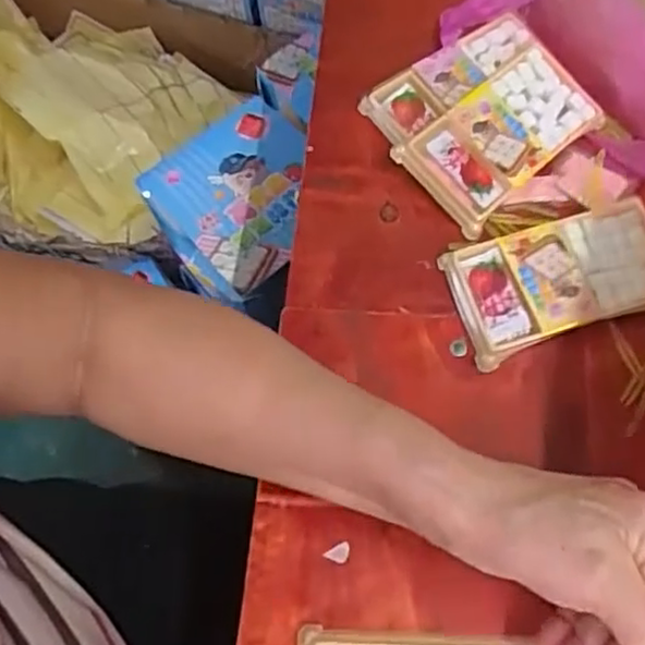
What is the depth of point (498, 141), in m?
0.483
